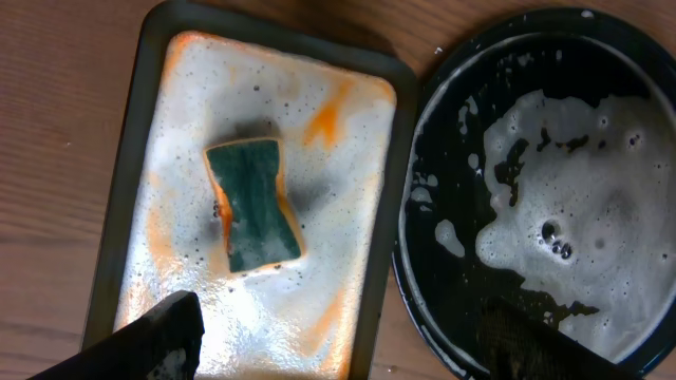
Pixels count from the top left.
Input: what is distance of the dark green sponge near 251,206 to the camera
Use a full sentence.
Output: From where the picture was taken, the dark green sponge near 251,206 is about 9.3 inches away.
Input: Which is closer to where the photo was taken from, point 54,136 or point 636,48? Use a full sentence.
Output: Between point 54,136 and point 636,48, the lens is nearest to point 54,136.
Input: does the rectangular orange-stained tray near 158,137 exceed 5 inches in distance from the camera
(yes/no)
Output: yes
